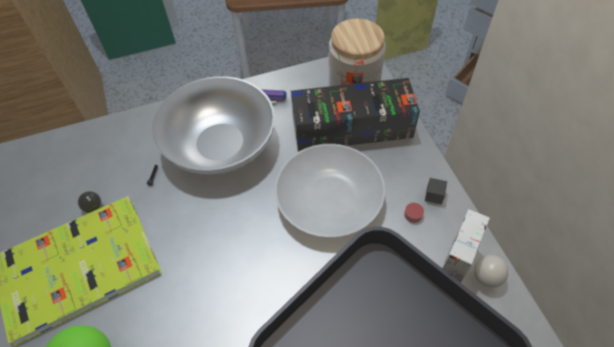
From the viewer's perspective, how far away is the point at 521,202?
1092 millimetres

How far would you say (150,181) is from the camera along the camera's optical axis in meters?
0.757

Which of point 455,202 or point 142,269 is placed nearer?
point 142,269

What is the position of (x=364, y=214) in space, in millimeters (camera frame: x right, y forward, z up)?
(82, 709, -59)

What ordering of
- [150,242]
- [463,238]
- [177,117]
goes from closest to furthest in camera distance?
[463,238] → [150,242] → [177,117]

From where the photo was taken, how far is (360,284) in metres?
0.660

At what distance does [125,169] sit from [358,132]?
37.0 centimetres

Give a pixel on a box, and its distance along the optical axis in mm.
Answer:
[355,113], 746 mm

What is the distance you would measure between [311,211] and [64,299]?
350 millimetres

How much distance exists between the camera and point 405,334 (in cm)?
62.1

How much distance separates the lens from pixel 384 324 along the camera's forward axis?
62.9cm

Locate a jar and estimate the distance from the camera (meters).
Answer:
(356, 52), 0.743 meters

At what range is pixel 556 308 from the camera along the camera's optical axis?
1080 mm

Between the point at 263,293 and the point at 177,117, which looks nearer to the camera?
the point at 263,293

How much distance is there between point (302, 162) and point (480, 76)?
0.561 m

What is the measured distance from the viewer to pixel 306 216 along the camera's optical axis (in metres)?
0.718

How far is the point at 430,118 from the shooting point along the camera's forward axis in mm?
2016

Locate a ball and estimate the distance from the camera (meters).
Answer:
(491,271), 0.626 meters

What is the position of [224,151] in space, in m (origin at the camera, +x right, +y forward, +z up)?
(-0.131, 0.791, 0.035)

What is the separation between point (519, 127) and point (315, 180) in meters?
0.513

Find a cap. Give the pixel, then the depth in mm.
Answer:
[414, 212], 708 mm
